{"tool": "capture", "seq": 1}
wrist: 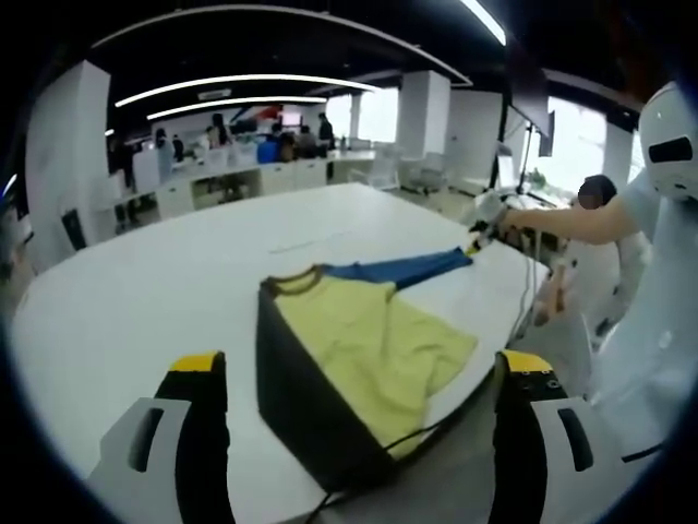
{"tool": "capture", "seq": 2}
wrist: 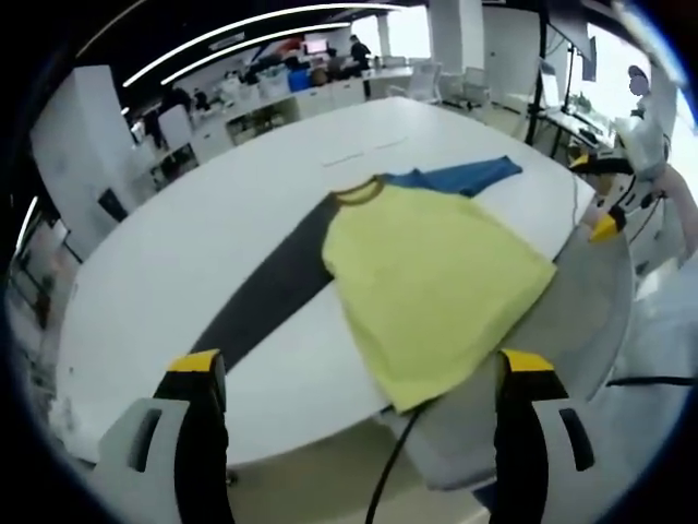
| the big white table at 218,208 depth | 0.58 m. |
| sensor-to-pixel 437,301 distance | 0.31 m. |
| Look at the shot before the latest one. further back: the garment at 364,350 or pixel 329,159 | Pixel 329,159. |
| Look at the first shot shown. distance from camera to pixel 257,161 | 2.28 m. |
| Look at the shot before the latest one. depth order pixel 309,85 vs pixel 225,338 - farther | Pixel 309,85. |
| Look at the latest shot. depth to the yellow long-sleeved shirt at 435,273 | 0.34 m. |
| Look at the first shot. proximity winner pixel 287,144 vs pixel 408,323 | Pixel 408,323. |
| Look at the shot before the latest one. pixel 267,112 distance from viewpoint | 5.66 m. |
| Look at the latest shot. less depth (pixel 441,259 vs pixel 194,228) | Pixel 441,259. |
